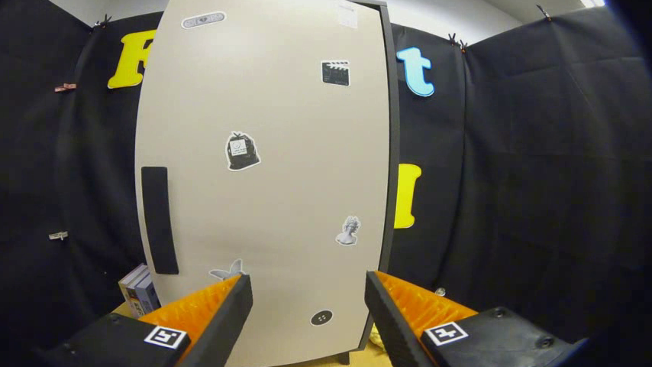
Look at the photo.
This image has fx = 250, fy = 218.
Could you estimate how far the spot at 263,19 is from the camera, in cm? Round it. That's 26 cm.
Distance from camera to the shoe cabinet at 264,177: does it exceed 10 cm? yes
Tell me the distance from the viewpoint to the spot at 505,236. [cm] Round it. Looks like 81 cm.
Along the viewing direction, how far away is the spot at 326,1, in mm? That's 296 mm.
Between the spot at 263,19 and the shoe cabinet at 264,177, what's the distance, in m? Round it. 0.25 m
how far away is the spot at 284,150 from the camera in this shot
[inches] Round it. I'd say 12 in.
